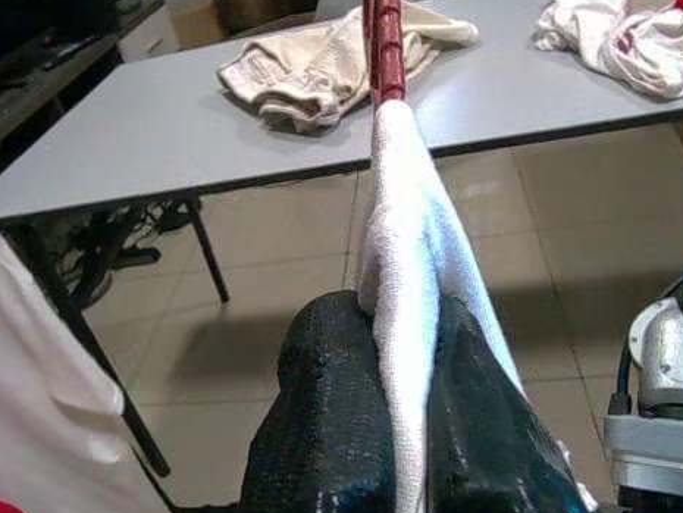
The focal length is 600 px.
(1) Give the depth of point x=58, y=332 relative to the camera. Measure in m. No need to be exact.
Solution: 0.72 m
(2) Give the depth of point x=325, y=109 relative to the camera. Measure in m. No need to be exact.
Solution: 0.84 m
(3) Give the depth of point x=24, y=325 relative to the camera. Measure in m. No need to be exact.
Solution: 0.71 m
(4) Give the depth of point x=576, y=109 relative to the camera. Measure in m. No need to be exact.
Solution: 0.75 m
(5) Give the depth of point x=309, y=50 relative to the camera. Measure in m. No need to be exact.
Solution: 1.02 m
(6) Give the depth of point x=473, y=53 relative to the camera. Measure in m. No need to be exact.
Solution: 0.96 m
